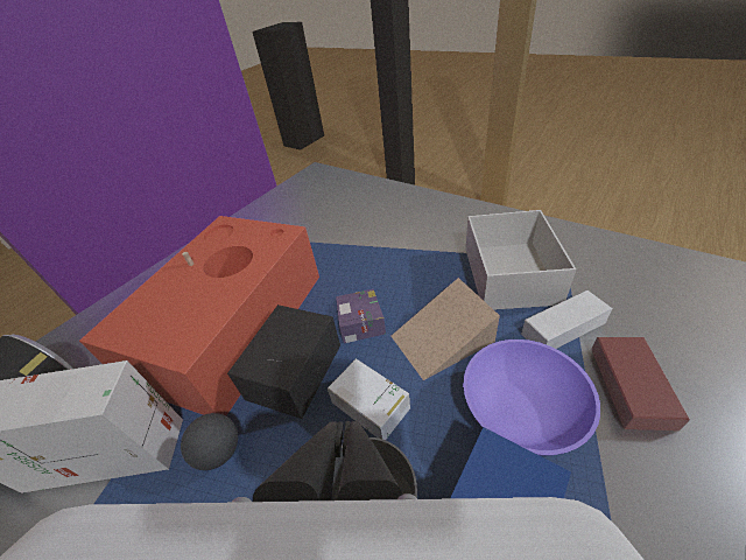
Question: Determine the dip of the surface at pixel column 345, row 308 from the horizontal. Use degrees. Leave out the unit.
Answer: 20

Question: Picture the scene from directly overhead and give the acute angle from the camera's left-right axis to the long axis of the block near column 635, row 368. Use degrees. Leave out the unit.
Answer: 85

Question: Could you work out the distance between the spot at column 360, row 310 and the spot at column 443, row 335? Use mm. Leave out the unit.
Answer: 91

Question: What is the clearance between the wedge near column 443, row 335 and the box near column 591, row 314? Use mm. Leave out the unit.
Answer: 28

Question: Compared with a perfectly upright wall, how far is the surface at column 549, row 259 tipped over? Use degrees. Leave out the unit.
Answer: 0

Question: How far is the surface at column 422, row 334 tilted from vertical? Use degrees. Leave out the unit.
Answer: 65

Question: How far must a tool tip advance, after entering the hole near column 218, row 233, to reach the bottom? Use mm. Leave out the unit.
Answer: 4

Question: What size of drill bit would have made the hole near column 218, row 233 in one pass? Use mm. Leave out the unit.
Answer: 34

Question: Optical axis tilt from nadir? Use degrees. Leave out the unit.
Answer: 48

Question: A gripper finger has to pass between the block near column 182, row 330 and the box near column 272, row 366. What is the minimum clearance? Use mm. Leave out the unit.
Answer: 8

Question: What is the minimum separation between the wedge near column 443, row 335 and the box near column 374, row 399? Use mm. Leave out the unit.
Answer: 30

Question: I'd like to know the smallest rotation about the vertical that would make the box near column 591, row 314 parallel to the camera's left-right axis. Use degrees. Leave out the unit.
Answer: 25

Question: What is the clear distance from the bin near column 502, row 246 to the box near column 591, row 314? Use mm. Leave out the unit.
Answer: 9

